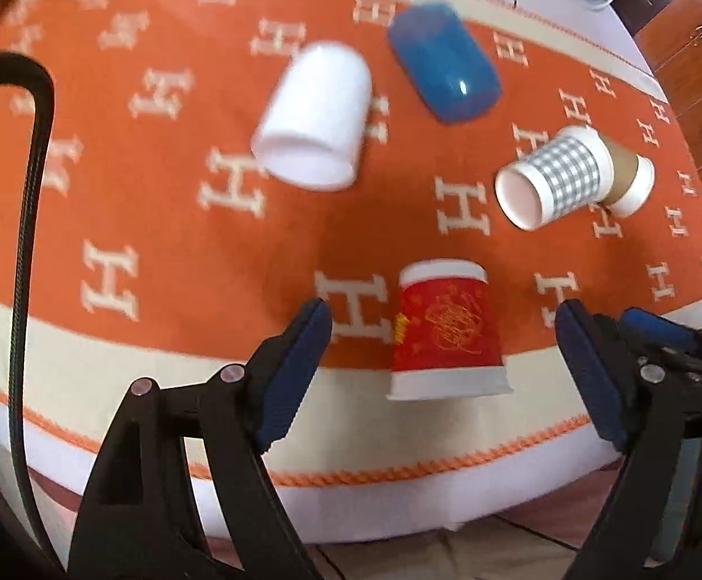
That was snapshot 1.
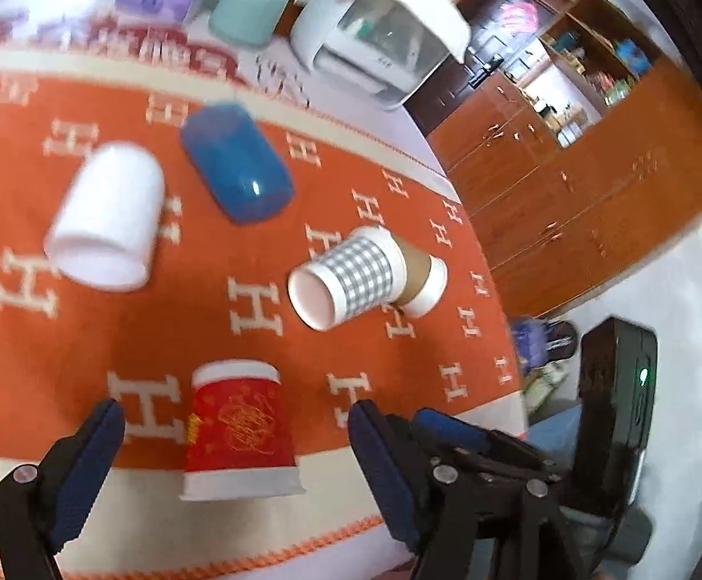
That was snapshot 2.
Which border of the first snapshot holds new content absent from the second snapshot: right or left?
Left.
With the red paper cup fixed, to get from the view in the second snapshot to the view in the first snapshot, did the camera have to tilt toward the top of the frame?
No.
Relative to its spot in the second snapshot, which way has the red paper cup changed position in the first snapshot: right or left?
Right.
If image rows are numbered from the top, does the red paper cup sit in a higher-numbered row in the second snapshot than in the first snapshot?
Yes.
